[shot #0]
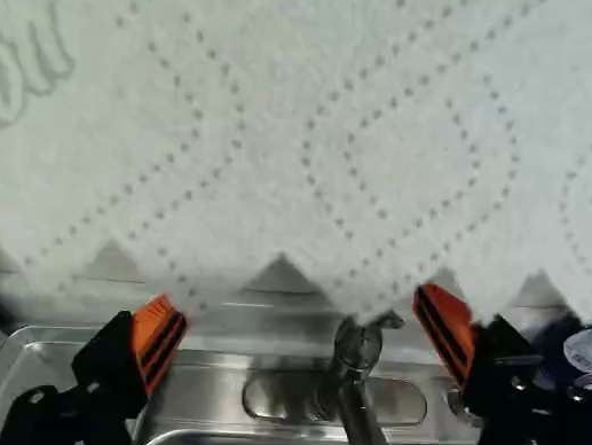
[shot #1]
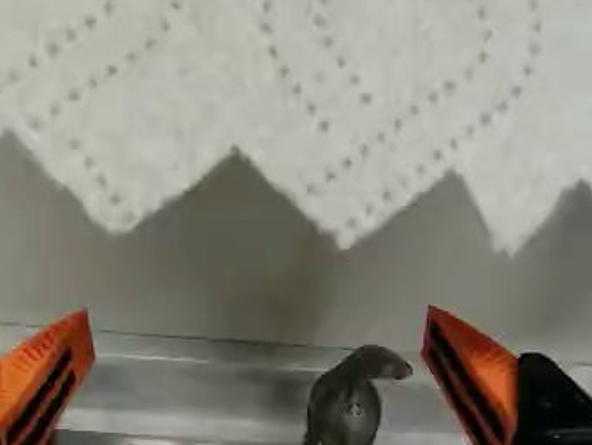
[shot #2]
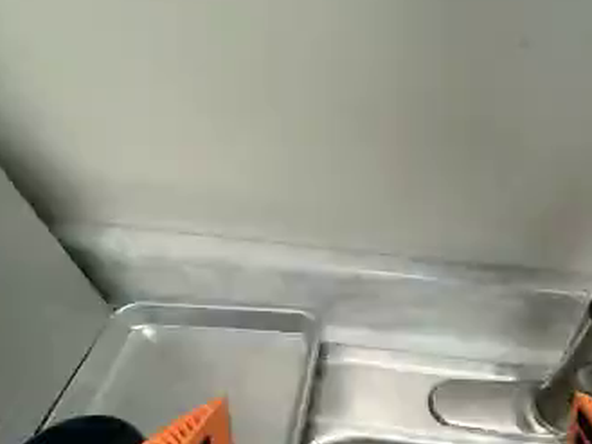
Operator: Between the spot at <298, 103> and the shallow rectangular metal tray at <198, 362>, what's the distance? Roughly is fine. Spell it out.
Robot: Two hundred ninety-two millimetres
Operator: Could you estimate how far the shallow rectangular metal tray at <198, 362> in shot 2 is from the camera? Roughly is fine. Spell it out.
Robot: Four hundred eighty-three millimetres
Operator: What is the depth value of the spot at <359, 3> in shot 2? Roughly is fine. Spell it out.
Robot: Three hundred four millimetres
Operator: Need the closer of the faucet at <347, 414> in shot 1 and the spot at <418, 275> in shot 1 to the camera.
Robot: The faucet at <347, 414> in shot 1
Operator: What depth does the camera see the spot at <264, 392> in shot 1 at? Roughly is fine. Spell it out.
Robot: Four hundred ten millimetres
